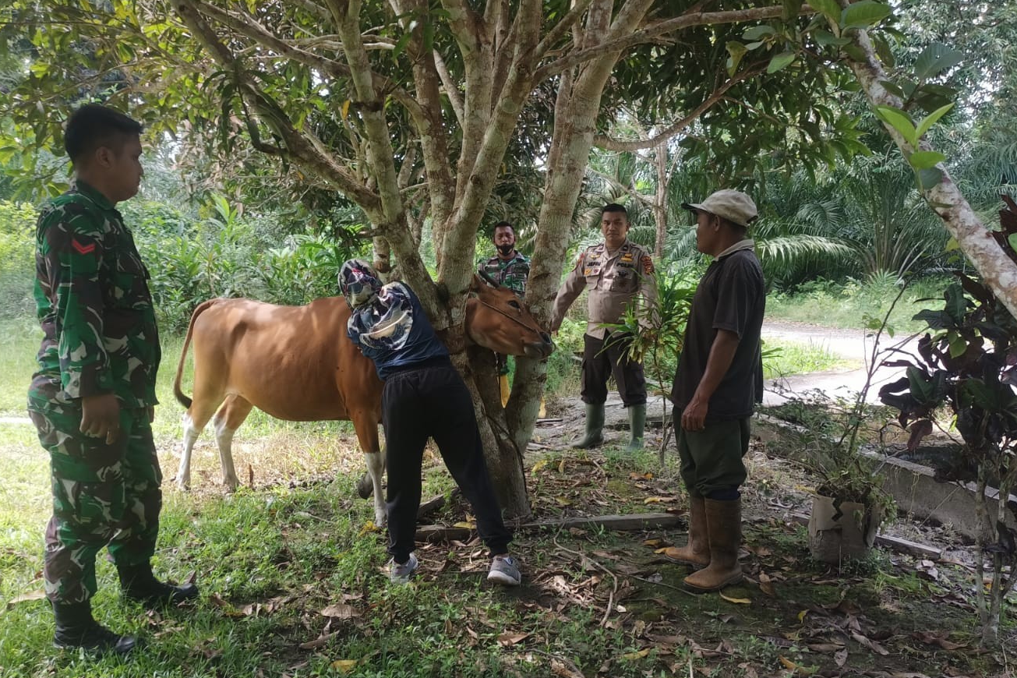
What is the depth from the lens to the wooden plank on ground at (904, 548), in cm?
418.8
